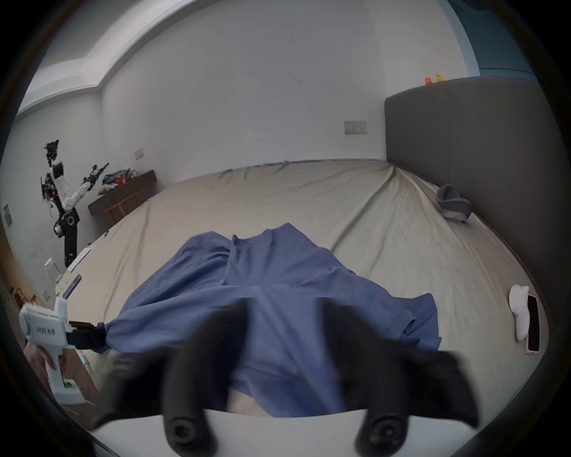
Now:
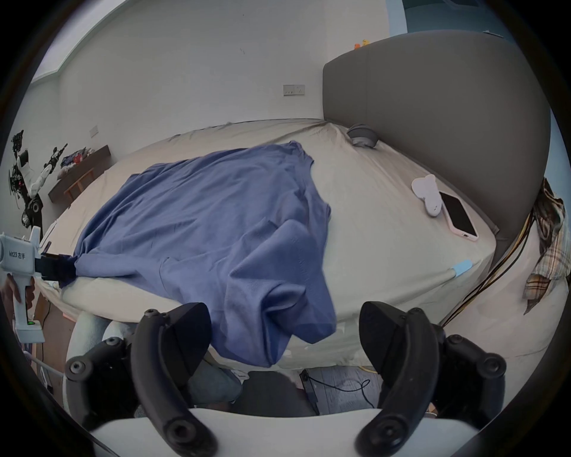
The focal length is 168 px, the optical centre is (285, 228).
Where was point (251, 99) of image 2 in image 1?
[309, 137]
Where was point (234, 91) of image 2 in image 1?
[291, 126]
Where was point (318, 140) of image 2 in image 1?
[408, 210]
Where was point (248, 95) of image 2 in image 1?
[307, 132]
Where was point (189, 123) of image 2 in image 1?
[242, 159]
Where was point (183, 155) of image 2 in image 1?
[242, 212]
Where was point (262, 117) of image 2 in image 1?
[321, 157]
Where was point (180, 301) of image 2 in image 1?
out of view
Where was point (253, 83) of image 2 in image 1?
[311, 118]
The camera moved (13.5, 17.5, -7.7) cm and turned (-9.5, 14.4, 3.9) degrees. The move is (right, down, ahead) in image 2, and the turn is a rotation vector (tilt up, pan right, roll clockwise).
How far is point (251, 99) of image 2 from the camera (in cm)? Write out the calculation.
In image 1: (309, 137)
Lens distortion: too large to triangulate
Depth by eye ≈ 108.6 cm
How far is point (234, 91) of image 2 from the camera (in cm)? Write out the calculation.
In image 1: (291, 126)
Lens distortion: too large to triangulate
Depth by eye ≈ 101.7 cm
